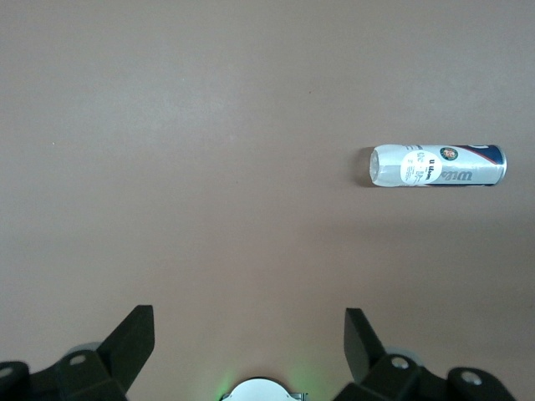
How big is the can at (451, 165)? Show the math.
Actual size ≈ 22.5 cm
Edges: (369, 165), (506, 165)
Size in pixels = 506 - 369 = 137 px
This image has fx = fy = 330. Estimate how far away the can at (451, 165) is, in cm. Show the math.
Depth = focal length × actual size / size in pixels = 330 × 22.5 / 137 = 54.2 cm
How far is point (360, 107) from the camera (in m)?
0.60
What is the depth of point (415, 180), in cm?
55.7
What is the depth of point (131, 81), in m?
0.60
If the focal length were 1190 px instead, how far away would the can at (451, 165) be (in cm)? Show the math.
Depth = focal length × actual size / size in pixels = 1190 × 22.5 / 137 = 195.4 cm
